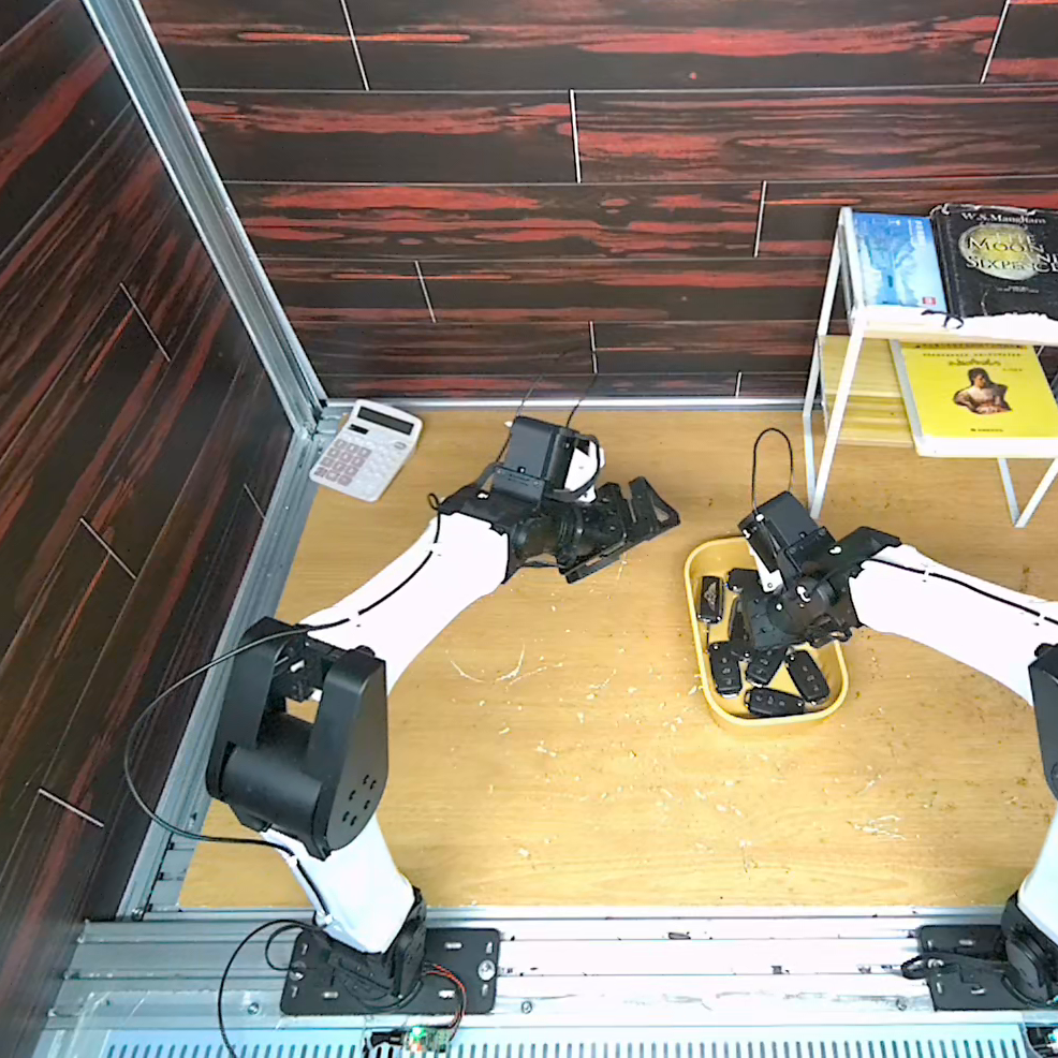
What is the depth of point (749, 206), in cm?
98.4
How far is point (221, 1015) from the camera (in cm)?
69.8
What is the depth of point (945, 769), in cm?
88.5
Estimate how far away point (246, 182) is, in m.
0.97
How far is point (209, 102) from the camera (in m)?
0.90
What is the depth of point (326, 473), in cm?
113.3
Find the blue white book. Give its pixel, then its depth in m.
(897, 267), 0.891 m
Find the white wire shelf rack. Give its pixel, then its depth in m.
(985, 337), 0.839 m
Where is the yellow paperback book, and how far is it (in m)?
(961, 398), 0.972 m
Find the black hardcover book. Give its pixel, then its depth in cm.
(993, 260), 89.0 cm
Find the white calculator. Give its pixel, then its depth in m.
(372, 450), 1.151 m
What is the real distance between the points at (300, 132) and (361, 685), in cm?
73.0
